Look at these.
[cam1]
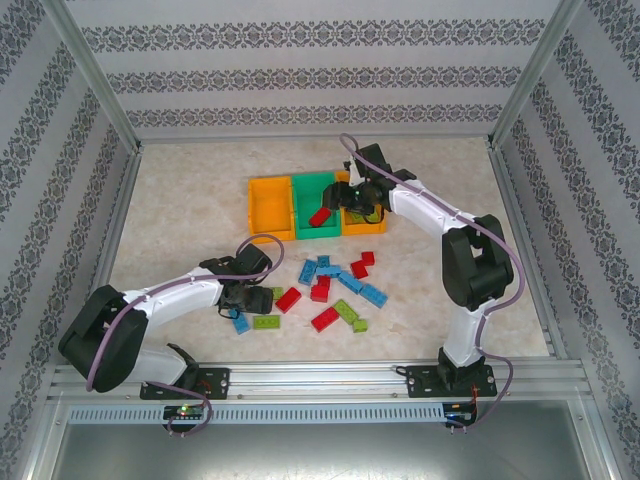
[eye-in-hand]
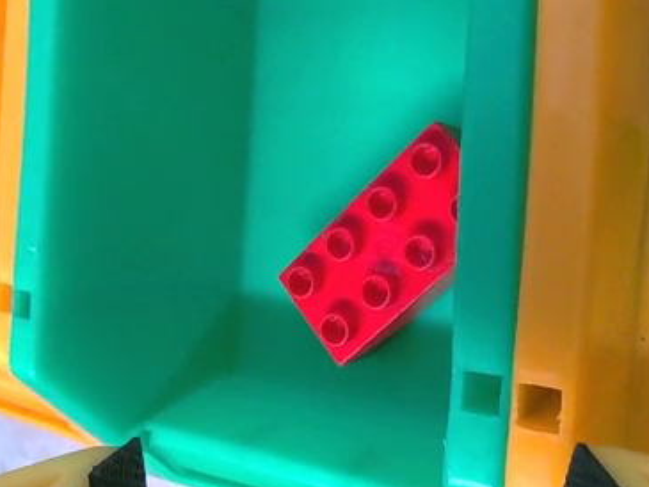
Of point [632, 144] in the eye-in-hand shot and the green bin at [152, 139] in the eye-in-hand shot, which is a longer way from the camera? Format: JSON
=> {"answer": "green bin at [152, 139] in the eye-in-hand shot"}
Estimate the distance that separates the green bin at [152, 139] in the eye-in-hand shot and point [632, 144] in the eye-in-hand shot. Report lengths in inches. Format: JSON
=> {"answer_in": 4.8}
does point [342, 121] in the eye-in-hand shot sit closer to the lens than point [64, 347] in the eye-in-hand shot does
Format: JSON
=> {"answer": false}
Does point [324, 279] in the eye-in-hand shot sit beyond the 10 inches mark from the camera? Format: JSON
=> {"answer": false}
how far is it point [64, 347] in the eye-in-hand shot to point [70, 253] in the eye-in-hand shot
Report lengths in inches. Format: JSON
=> {"answer_in": 0.9}
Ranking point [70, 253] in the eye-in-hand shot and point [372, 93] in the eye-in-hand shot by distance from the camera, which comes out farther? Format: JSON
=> {"answer": "point [372, 93] in the eye-in-hand shot"}
